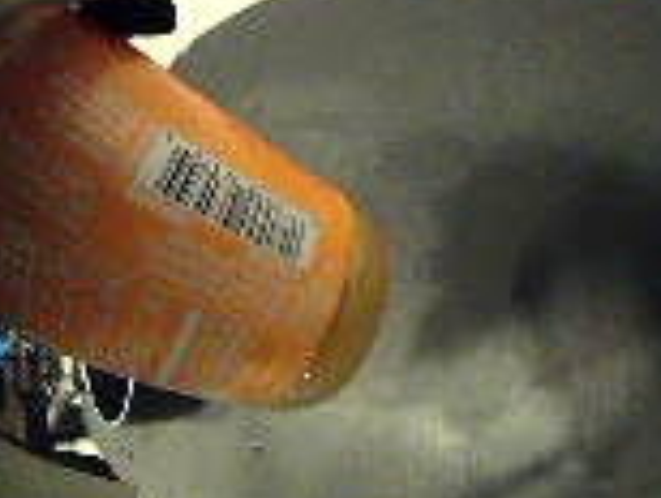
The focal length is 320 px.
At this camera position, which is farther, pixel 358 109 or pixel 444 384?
pixel 358 109

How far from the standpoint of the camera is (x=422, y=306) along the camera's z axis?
0.225m

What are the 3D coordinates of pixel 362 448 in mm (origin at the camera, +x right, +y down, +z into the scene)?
(13, 146, 222)

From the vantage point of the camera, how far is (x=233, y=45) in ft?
1.981

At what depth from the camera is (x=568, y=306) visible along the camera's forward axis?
166mm

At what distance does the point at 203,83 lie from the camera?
59.7 cm

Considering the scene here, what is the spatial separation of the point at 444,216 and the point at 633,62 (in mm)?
229

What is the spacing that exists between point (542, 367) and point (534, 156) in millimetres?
157

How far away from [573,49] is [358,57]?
247 millimetres

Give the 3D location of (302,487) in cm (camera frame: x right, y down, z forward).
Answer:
(-3.8, 19.1, 24.2)

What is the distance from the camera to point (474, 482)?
0.562ft

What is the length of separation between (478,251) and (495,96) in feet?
0.477

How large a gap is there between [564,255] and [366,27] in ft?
1.250

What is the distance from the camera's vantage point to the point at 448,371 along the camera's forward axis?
0.663 ft

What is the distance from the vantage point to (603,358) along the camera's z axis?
144mm

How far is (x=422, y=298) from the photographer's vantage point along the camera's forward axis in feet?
0.746

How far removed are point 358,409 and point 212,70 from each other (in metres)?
0.638

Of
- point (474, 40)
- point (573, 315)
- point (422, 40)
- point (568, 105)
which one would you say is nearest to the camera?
point (573, 315)

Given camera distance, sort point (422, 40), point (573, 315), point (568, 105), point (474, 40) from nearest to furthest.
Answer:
point (573, 315) < point (568, 105) < point (474, 40) < point (422, 40)

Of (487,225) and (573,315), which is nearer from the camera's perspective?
(573,315)

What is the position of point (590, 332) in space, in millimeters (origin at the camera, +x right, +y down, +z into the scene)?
(154, 57, 154)

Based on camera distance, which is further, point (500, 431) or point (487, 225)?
point (487, 225)

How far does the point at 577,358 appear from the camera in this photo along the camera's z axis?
154 mm
